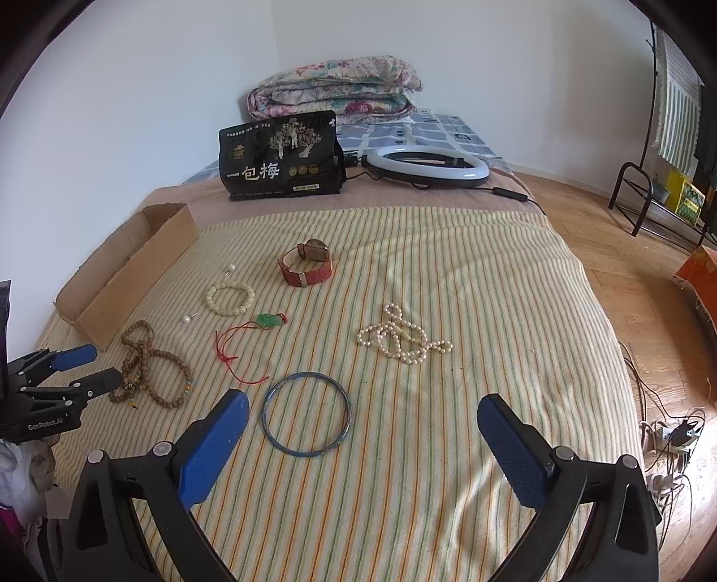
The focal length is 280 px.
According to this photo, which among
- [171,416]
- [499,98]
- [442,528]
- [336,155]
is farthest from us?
[499,98]

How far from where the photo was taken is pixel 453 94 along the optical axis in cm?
111.3

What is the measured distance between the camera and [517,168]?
4.469 feet

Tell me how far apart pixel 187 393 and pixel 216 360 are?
44mm

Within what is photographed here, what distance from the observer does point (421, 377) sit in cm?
21.1

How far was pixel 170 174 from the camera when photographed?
2.159 ft

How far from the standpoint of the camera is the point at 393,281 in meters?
0.28

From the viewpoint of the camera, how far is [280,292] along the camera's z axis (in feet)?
0.92

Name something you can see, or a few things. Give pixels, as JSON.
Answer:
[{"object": "bangle", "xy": [306, 414]}]

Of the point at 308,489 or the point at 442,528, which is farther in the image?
the point at 308,489

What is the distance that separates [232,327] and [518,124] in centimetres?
177.4

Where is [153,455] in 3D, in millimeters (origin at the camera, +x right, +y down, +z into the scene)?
(-61, 42, 56)

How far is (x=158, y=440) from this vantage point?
0.17m

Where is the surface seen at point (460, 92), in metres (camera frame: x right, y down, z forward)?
(0.555, -1.220, 1.095)

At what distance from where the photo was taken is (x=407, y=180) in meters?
0.43

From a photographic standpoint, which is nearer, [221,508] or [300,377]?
[221,508]

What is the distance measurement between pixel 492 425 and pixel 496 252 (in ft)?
0.87

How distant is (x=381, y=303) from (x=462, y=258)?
0.12m
